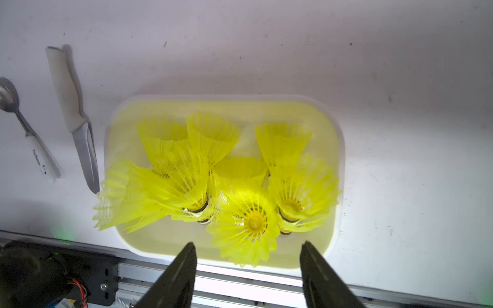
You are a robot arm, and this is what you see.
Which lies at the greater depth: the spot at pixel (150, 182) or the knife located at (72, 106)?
the knife located at (72, 106)
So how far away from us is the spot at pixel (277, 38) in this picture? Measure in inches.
8.5 in
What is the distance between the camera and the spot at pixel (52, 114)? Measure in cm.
26.0 cm
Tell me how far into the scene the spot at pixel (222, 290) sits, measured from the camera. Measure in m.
0.250 m
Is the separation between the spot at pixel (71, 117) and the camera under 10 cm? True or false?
false
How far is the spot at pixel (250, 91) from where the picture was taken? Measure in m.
0.223 m
